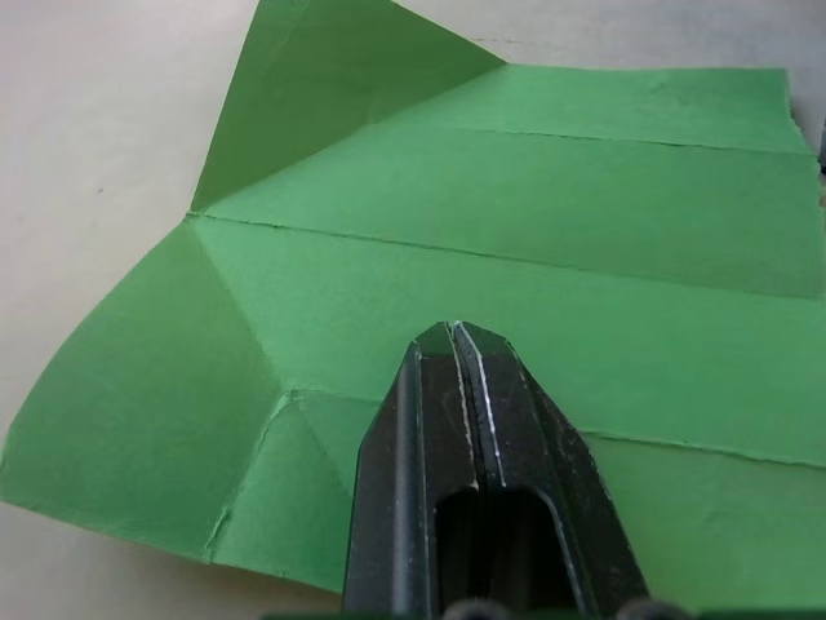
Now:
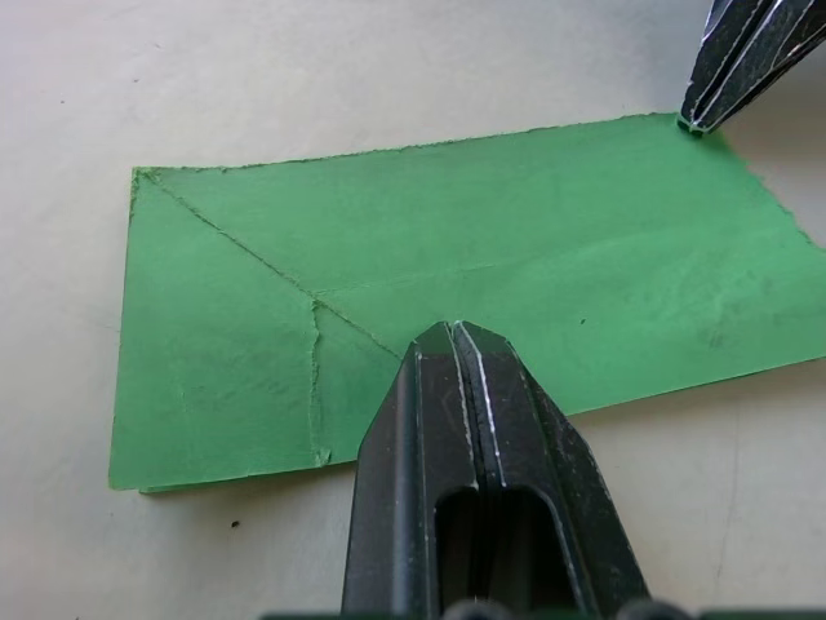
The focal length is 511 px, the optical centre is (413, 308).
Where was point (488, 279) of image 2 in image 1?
hidden
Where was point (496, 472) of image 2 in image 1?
on the gripper
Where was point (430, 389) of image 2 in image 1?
on the gripper
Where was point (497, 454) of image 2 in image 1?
on the gripper
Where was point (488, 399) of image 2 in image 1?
on the gripper
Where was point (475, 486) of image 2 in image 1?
on the gripper
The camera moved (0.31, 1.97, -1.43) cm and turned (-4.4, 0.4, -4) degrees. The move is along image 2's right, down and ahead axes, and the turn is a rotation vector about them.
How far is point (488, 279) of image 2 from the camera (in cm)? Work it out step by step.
In image 1: hidden, so can't triangulate
Depth ≈ 10.9 cm
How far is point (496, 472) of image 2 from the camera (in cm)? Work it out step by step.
In image 1: it moves with the camera, so can't triangulate
Depth ≈ 6.1 cm
